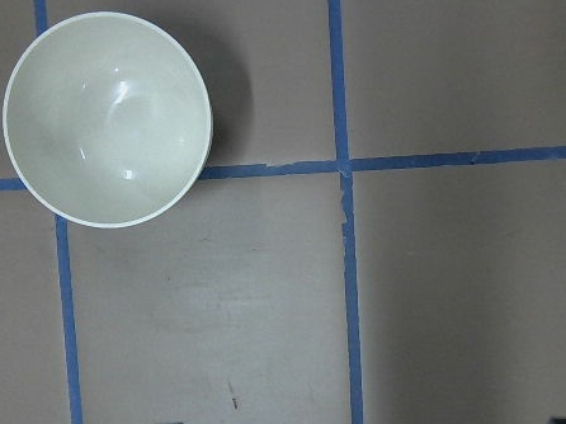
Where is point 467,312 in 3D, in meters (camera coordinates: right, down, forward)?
(0.150, 0.082, 0.467)

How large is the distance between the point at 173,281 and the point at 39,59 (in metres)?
0.20

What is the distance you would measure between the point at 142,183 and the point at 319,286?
166 millimetres

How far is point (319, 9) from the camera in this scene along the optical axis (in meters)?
0.46

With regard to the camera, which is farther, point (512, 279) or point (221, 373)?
point (221, 373)

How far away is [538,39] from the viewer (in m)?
0.44

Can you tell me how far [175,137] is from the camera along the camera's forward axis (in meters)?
0.48

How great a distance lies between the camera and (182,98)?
47.4 centimetres

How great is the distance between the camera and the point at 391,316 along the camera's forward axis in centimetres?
47.5

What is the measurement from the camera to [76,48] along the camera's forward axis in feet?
1.45

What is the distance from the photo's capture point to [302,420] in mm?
491

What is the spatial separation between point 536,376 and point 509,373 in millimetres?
21

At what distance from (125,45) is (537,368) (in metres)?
0.41

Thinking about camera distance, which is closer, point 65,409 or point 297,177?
point 297,177

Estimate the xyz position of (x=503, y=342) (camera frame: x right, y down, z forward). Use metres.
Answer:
(0.179, 0.106, 0.466)

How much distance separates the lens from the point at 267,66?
472mm

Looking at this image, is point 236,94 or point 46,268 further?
point 46,268

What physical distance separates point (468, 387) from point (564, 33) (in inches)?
11.45

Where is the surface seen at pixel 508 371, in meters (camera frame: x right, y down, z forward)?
(0.183, 0.130, 0.467)

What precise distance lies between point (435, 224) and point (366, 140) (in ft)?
0.29

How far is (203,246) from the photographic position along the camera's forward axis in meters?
0.49
